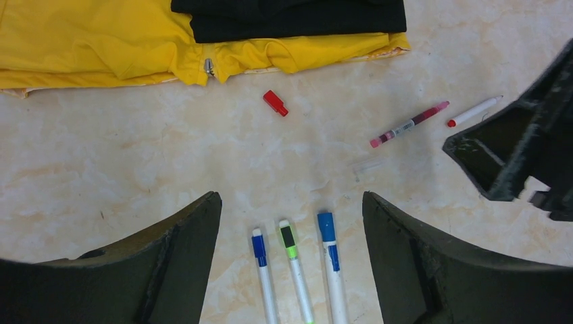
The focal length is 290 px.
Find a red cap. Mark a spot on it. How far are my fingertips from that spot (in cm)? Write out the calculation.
Where the fingertips would meet: pixel (291, 200), depth: about 14.9 cm
Red cap: pixel (273, 100), depth: about 34.3 cm
Ahead = object depth - fingertip depth = 34.3 - 14.9 = 19.4 cm
Right of the fingertips: about -2.1 cm
Down from the fingertips: about -9.1 cm
Straight-line distance = sqrt(ahead^2 + right^2 + down^2) = sqrt(19.4^2 + (-2.1)^2 + (-9.1)^2) = 21.5 cm
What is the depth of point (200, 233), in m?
0.116
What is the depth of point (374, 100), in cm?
36.5
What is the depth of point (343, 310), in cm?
31.3
